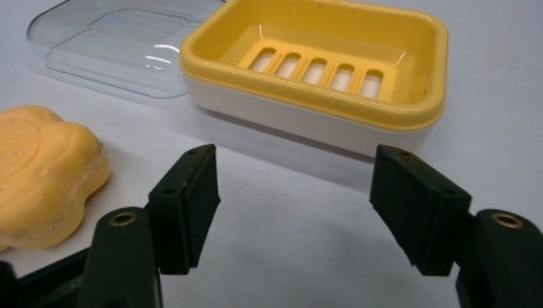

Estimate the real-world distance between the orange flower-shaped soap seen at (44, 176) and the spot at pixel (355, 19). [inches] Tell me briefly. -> 6.9 in
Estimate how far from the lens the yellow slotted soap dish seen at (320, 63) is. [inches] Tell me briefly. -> 7.0 in from the camera.
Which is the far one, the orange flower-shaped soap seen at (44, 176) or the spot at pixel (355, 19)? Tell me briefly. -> Looks like the spot at pixel (355, 19).
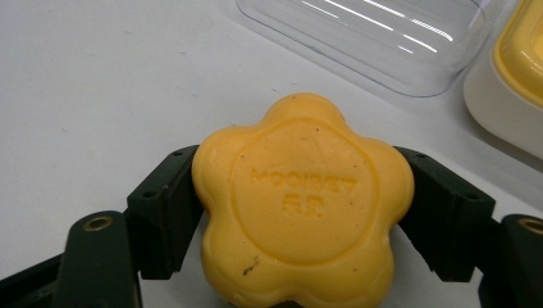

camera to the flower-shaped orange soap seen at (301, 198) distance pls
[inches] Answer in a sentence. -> It's about 2.5 in away.
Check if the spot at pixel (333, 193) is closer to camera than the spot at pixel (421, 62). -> yep
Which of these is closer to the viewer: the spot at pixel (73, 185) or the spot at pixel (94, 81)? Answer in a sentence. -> The spot at pixel (73, 185) is nearer the lens.
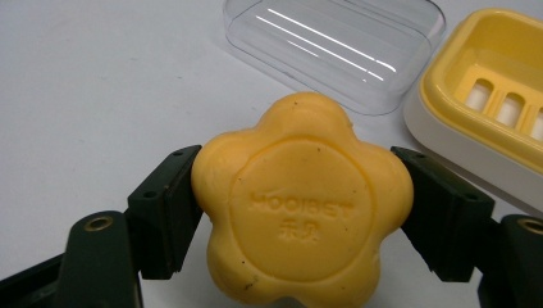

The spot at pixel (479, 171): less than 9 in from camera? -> yep
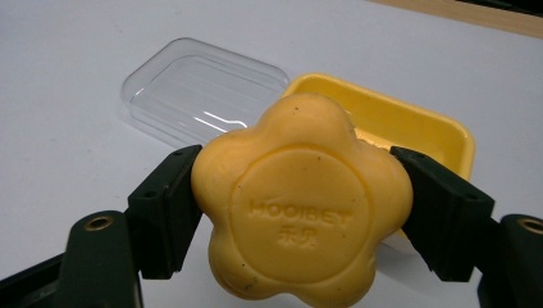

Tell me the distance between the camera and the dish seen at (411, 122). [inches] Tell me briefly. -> 7.7 in, roughly.
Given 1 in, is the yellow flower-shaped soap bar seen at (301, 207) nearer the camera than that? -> nope
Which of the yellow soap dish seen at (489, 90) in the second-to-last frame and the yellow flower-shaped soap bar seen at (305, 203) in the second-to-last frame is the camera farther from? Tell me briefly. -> The yellow soap dish.
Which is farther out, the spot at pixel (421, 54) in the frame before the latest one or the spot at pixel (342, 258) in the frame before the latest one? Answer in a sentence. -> The more distant is the spot at pixel (421, 54) in the frame before the latest one.
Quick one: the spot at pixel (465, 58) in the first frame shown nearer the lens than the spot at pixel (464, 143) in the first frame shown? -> nope
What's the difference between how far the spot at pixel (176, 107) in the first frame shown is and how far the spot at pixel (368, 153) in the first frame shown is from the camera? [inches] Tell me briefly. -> Roughly 1.5 in.
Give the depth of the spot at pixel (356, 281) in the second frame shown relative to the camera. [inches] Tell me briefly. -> About 2.4 in from the camera.
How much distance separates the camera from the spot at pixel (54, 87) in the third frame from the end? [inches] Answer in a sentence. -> It's roughly 5.2 in from the lens.
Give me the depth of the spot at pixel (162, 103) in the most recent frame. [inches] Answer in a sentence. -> The depth is 9.7 in.
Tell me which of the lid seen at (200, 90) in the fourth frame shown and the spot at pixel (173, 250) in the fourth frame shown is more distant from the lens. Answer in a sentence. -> The lid seen at (200, 90) in the fourth frame shown is farther.
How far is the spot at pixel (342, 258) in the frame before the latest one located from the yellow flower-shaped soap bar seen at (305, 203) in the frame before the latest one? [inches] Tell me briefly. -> Approximately 0.6 in.
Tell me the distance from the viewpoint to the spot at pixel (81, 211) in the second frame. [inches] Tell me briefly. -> 4.1 in.
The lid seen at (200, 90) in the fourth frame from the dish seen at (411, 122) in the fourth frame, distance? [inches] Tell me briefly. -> approx 7.0 in
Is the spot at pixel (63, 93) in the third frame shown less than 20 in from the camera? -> yep
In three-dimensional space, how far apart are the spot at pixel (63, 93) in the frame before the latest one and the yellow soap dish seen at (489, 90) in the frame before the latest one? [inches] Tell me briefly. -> 9.9 in or so.
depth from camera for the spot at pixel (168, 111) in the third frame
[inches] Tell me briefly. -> Around 6.3 in.
